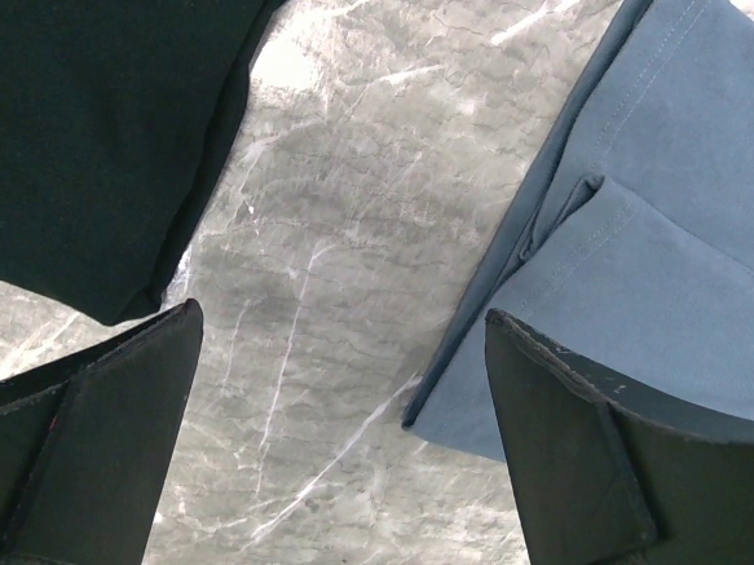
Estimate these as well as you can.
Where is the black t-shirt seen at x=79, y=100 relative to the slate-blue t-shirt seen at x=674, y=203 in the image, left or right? left
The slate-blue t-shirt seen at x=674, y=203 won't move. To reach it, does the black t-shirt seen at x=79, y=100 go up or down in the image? down
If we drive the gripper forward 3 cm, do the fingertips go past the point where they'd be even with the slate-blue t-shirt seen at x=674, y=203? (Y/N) N
